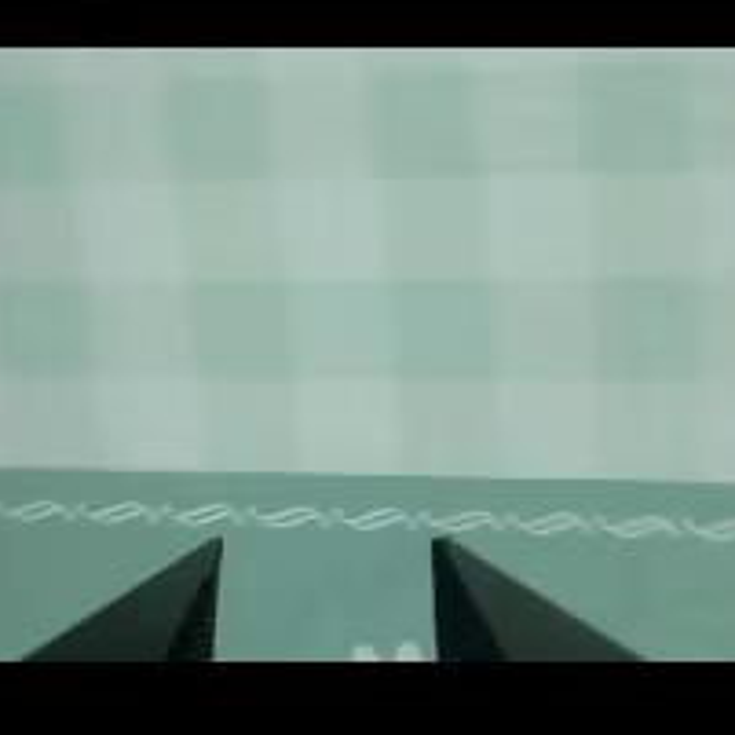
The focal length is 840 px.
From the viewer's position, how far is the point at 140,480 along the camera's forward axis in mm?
346

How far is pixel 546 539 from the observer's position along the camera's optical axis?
353 millimetres

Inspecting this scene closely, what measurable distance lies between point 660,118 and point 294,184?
0.478 ft

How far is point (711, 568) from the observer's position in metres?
0.356

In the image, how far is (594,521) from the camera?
13.91 inches

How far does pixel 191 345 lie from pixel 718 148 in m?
0.223

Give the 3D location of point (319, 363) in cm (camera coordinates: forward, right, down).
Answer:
(34.3, -2.0, -0.1)

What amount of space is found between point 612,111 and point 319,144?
11.5cm

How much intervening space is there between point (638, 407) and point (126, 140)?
23.4cm

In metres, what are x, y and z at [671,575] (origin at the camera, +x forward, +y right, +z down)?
(0.356, 0.127, 0.087)

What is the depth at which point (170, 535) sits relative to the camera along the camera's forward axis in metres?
0.349

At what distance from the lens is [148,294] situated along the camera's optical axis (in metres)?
0.339

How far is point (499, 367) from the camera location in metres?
0.346

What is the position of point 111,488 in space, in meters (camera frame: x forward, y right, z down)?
(0.346, -0.108, 0.051)

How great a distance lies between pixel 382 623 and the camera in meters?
0.352

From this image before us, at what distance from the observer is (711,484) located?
35.3 centimetres

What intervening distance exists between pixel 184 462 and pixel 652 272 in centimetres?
20.5

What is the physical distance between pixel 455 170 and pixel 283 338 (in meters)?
0.096
